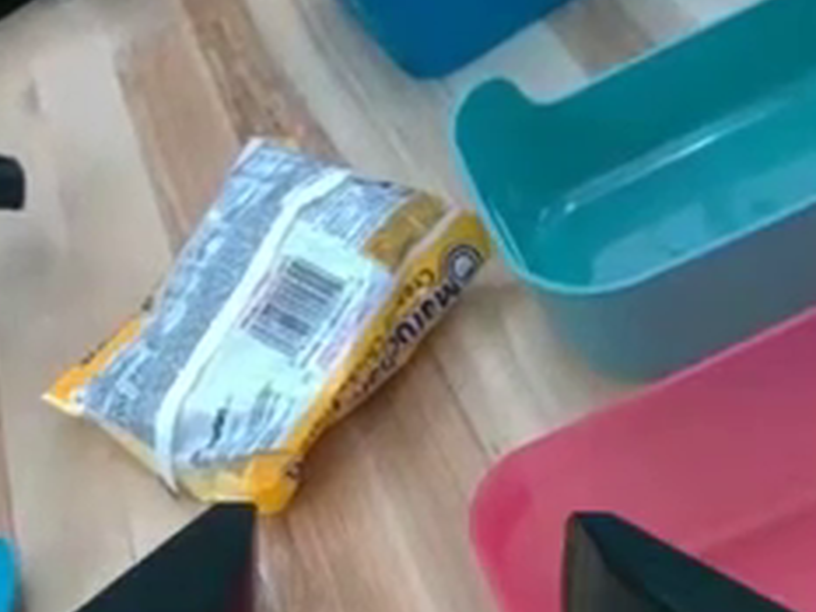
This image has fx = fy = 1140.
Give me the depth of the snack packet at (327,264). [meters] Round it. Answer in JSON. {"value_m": 0.37}
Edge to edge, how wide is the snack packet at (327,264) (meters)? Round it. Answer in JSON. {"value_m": 0.12}
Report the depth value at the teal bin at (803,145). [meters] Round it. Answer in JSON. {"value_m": 0.36}
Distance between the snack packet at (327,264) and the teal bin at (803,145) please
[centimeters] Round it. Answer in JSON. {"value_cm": 16}
